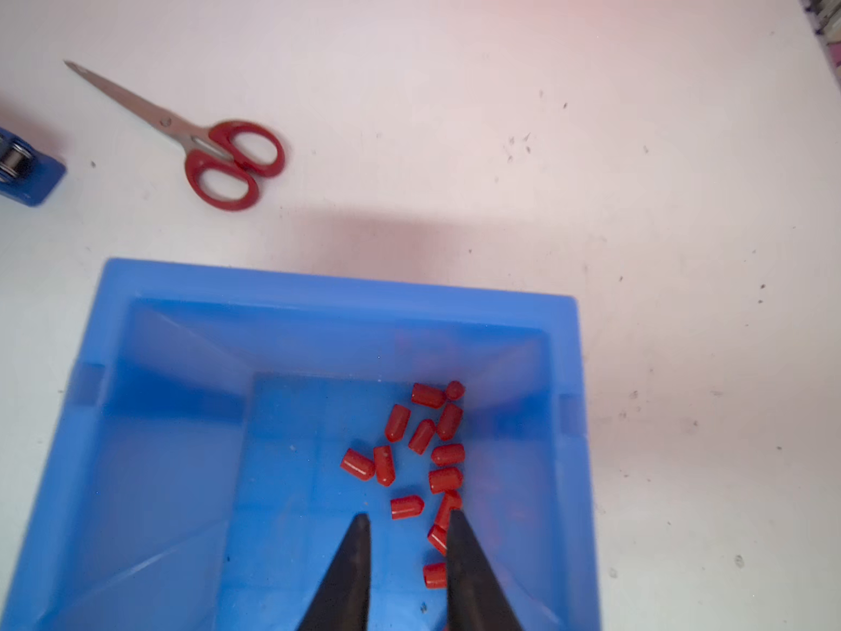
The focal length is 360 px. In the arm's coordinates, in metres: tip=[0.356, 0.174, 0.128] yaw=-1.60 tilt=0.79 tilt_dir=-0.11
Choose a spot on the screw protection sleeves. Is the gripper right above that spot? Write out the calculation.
Screw protection sleeves: pixel (447, 480)
Going straight down, the gripper lands at: (395, 489)
Error right in the picture ≈ 0.029 m
Error up in the picture ≈ 0.005 m
Picture right, in the arm's axes = (cos(yaw), sin(yaw)) = (cos(-1.60), sin(-1.60)) = (-0.029, -1.000)
Picture up, in the arm's axes = (-sin(yaw), cos(yaw)) = (1.000, -0.029)
Move = error right * picture right + error up * picture up = 0.029 * (-0.029, -1.000) + 0.005 * (1.000, -0.029) = (0.004, -0.029) m
Goal = tip + move = (0.356, 0.174) + (0.004, -0.029) = (0.360, 0.145) m
Length of the move = sqrt(0.004^2 + (-0.029)^2) = 0.029 m
Lined up (within 0.02 m)? 0.029 >= 0.02, so no
